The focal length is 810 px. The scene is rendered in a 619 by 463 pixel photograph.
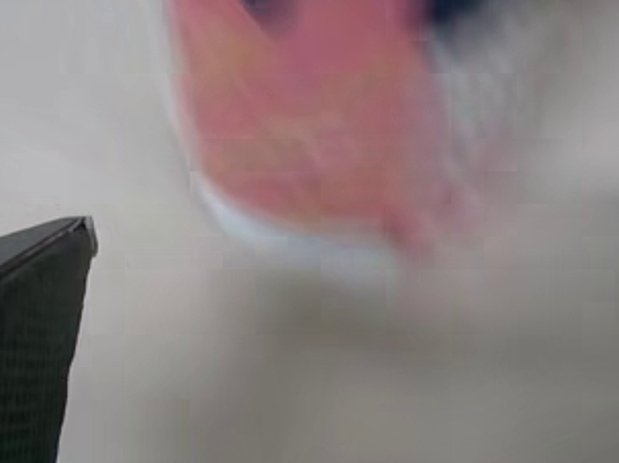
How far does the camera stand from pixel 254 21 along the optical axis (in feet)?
0.352

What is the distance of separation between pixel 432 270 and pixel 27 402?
0.276ft

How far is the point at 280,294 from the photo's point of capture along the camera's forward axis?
0.146 metres

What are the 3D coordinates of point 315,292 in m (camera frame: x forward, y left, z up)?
(0.146, -0.001, -0.011)

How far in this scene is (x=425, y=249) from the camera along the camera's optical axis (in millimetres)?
151

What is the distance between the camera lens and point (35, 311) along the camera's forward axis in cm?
8.4

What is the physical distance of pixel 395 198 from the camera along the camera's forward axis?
13.1 cm

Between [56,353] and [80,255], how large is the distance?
1.4 cm

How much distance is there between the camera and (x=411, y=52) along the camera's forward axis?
11.1cm

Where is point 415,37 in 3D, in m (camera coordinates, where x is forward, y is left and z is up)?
(0.109, -0.015, 0.027)

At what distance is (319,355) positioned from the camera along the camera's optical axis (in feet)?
0.446

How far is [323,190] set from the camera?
0.130 m

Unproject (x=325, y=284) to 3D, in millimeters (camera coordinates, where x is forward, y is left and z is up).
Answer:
(147, -3, -9)

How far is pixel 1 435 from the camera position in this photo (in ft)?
0.243
